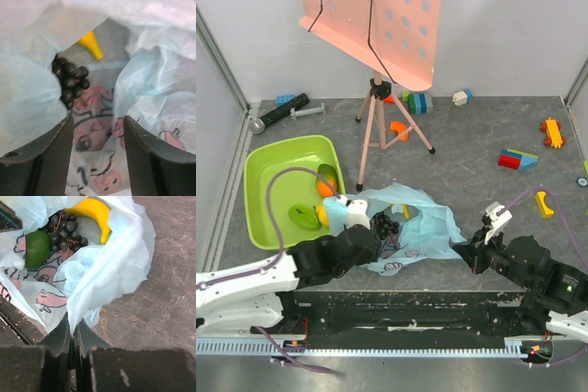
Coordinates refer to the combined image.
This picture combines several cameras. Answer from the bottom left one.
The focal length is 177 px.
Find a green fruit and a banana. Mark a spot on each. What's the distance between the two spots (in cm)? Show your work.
Green fruit: pixel (37, 247), depth ≈ 33.1 cm
Banana: pixel (94, 209), depth ≈ 33.2 cm
Difference across the image ≈ 12.9 cm
Depth difference = 33.2 - 33.1 = 0.1 cm
Straight-line distance = sqrt(difference across the image^2 + depth difference^2) = sqrt(12.9^2 + 0.1^2) = 12.9 cm
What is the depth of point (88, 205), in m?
0.336
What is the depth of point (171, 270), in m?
0.294
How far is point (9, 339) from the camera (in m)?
0.342
